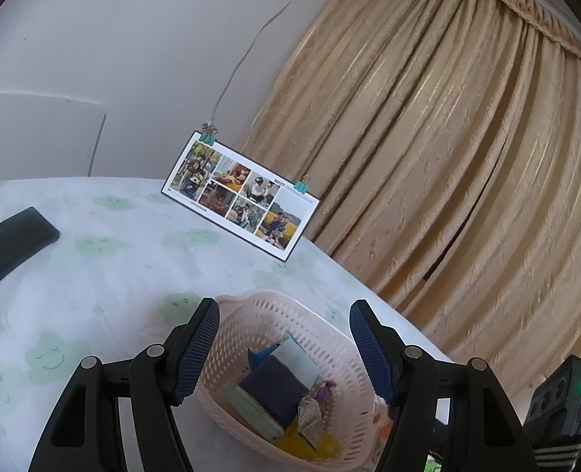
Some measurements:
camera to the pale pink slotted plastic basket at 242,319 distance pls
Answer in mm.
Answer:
219 mm
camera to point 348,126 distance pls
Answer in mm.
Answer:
891 mm
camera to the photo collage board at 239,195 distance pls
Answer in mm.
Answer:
459 mm
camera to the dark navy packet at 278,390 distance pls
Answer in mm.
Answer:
170 mm
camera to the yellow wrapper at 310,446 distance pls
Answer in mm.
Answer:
131 mm
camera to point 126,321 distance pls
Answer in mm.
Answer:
188 mm
